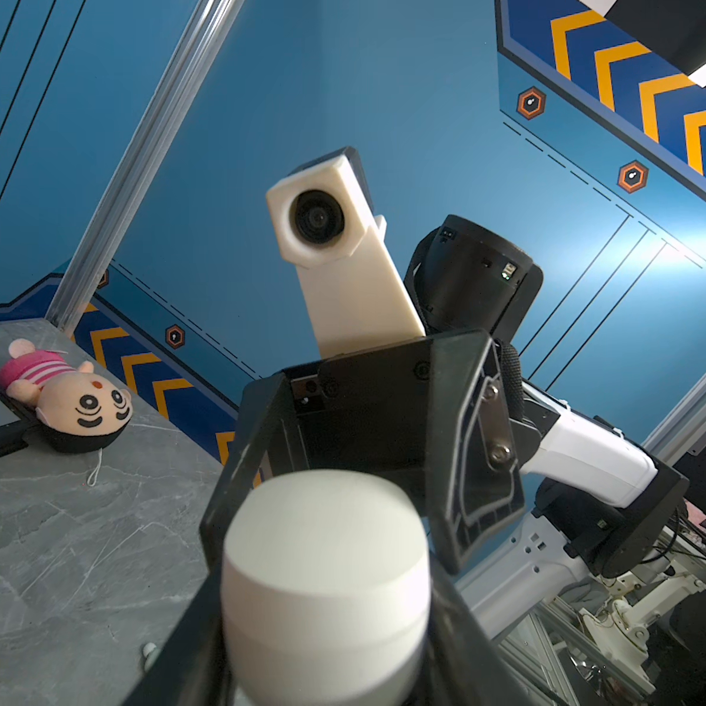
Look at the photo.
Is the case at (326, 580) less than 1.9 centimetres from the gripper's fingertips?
No
